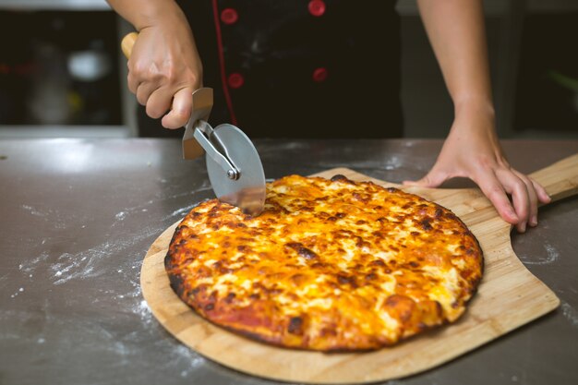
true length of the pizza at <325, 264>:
29.2 centimeters
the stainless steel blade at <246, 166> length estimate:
9.5 centimeters
